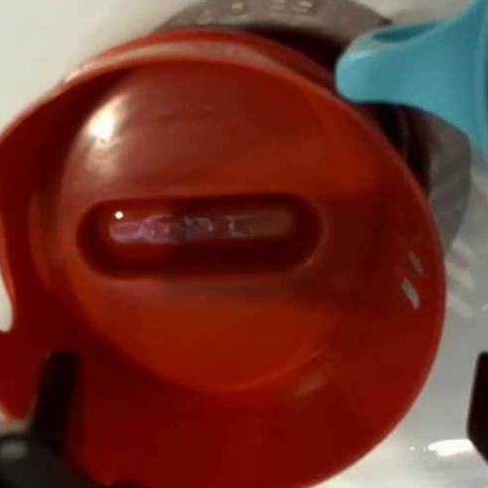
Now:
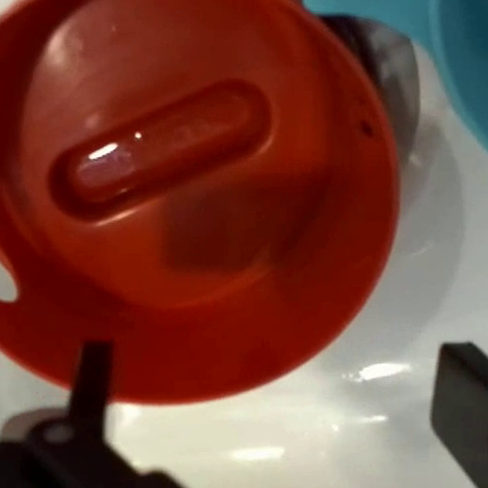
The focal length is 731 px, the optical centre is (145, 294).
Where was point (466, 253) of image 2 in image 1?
out of view
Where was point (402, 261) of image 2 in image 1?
[455, 334]
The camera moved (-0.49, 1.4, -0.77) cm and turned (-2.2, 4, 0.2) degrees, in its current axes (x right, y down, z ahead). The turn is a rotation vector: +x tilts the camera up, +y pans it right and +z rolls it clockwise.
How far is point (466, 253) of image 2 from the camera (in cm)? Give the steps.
In image 1: out of view, so can't triangulate
Depth ≈ 23.2 cm
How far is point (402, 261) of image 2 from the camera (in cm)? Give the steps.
In image 1: (455, 334)
Lens distortion: small
Without the rotation = (455, 334) rotated by (2.2, -4, -0.2) degrees = (396, 304)
Parallax in y = 304 − 261 = 43 px
Pixels from centre = 304 − 294 = 10 px
Depth = (focal length × move down − pixels from centre × move ahead) / parallax = (731 × 1.4 − 10 × (-0.77)) / 43 = (1023.4 − (-7.7)) / 43 = 1031.1 / 43 = 24.0 cm
